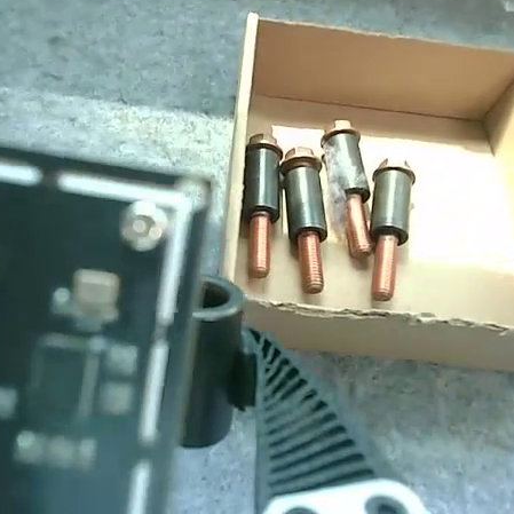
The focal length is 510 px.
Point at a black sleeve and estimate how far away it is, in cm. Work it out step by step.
Pixel: (211, 371)
Edge pixels: (215, 443), (231, 283)
Apparent size = √((231 − 215)² + (443 − 283)²) = 161 px
Real size ≈ 3.6 cm
Depth = focal length × real size ÷ apparent size = 510 × 3.6 ÷ 161 = 11.4 cm
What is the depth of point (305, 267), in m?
0.228
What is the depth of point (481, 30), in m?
0.355
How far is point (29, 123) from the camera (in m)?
0.272
